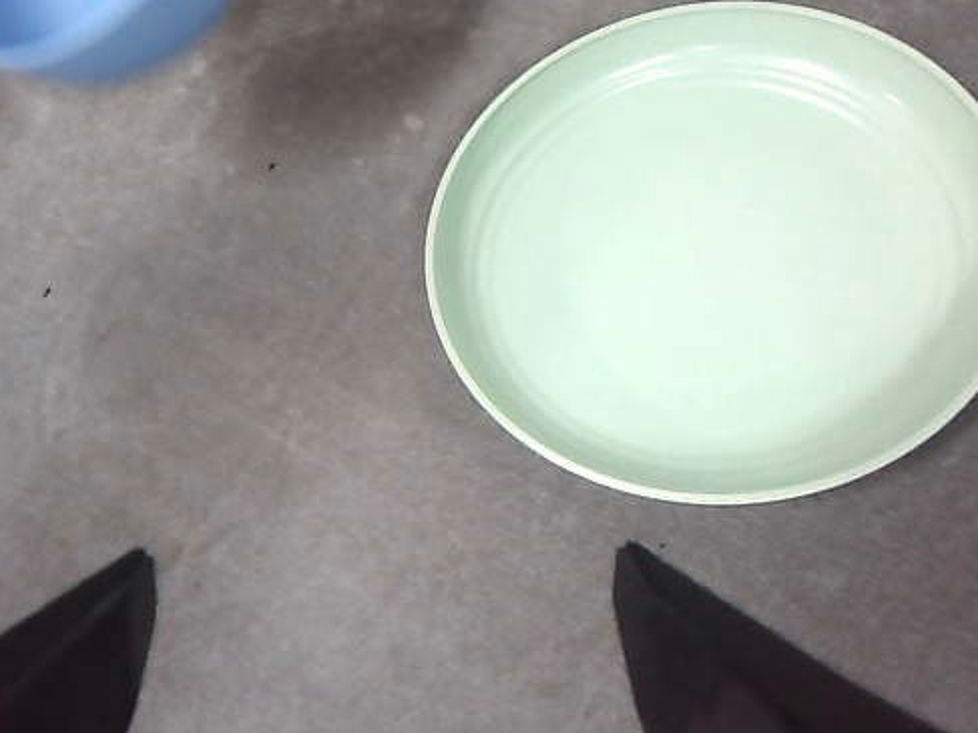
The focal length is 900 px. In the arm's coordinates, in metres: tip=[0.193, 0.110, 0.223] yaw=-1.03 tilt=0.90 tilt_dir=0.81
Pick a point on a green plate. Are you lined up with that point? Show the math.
Green plate: pixel (717, 241)
Spot straight below the gripper: (580, 728)
Error right in the picture: about 0.068 m
Error up in the picture: about 0.166 m
Picture right, in the arm's axes = (cos(yaw), sin(yaw)) = (cos(-1.03), sin(-1.03)) = (0.515, -0.857)
Picture up, in the arm's axes = (-sin(yaw), cos(yaw)) = (0.857, 0.515)
Move = error right * picture right + error up * picture up = 0.068 * (0.515, -0.857) + 0.166 * (0.857, 0.515) = (0.177, 0.027) m
Goal = tip + move = (0.193, 0.110) + (0.177, 0.027) = (0.370, 0.137) m
Length of the move = sqrt(0.177^2 + 0.027^2) = 0.179 m
Lined up (within 0.02 m)? 0.179 >= 0.02, so no
